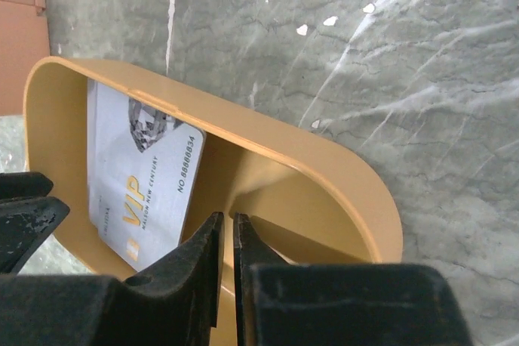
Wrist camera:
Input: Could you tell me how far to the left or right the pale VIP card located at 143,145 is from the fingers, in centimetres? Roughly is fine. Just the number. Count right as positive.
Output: -4
